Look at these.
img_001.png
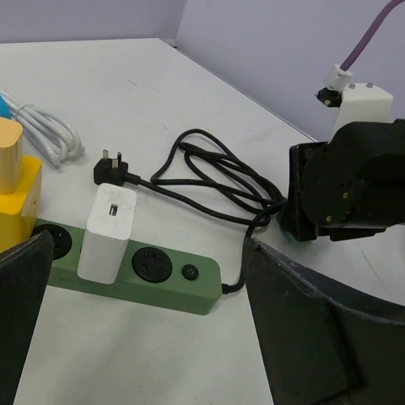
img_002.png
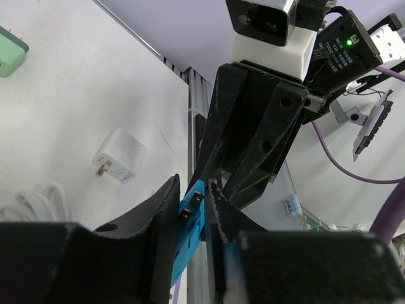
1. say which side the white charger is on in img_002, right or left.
left
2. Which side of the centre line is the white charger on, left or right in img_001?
left
